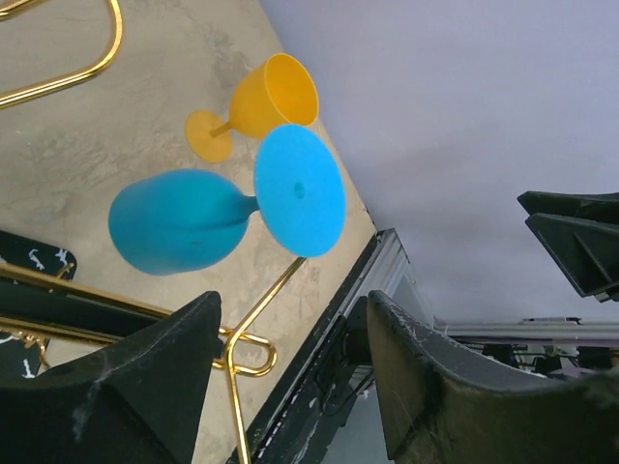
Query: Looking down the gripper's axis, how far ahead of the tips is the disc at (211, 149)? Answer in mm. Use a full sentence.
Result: The approach-axis offset between the TCP and the disc at (211, 149) is 356 millimetres.
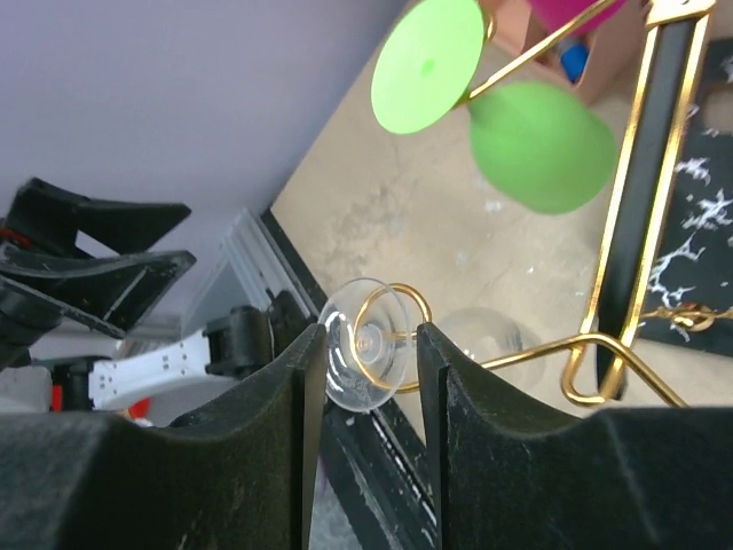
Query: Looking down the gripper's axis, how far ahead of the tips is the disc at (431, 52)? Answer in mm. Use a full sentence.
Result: The approach-axis offset between the TCP and the disc at (431, 52) is 159 millimetres.
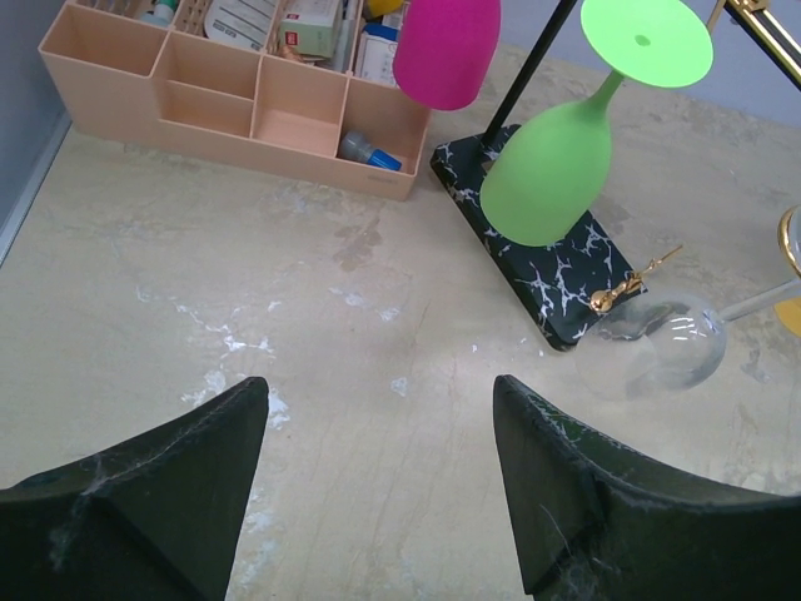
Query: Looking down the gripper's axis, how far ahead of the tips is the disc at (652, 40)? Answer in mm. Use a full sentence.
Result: The approach-axis offset between the TCP and the disc at (652, 40) is 196 millimetres.
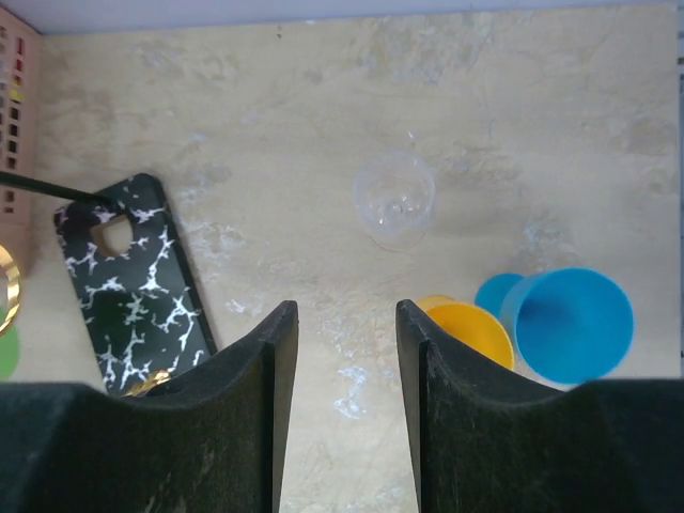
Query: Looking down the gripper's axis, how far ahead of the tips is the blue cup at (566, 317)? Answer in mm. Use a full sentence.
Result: The approach-axis offset between the TCP and the blue cup at (566, 317) is 104 millimetres.
